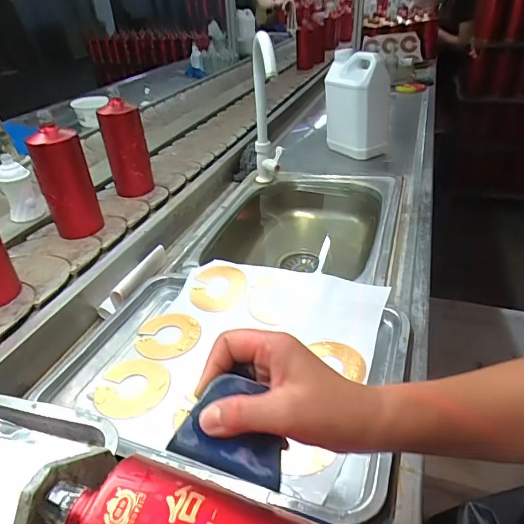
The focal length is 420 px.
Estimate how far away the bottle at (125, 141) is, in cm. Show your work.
Edges: (114, 97), (138, 197)
True size ≈ 21.4 cm
Size in the image = √((138 - 114)² + (197 - 97)²) = 103 px
Depth = focal length · true size / size in the image = 420 · 21.4 / 103 = 87.3 cm
